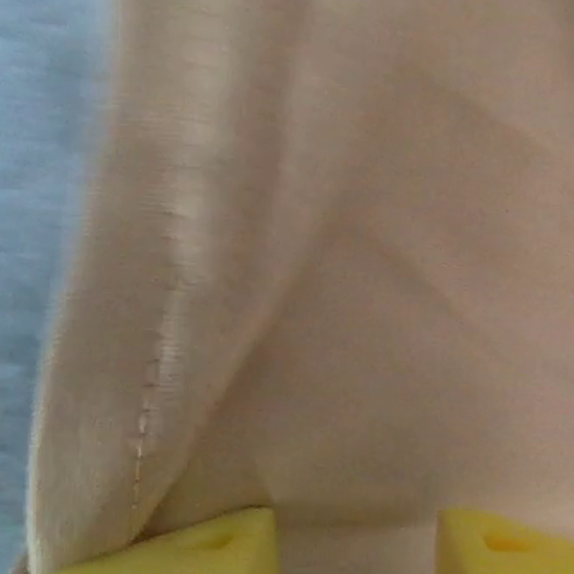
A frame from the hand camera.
Input: In the image from the wrist camera, what shift lines the gripper up on the tan cloth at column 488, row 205? Use a full sentence.
Output: The in-plane displacement between the gripper axis and the tan cloth amounts to 1.9 cm to the right and 4.1 cm up.
Input: Going 4 cm along the direction the fingers point: short of the tan cloth still? (Y/N)
Output: N
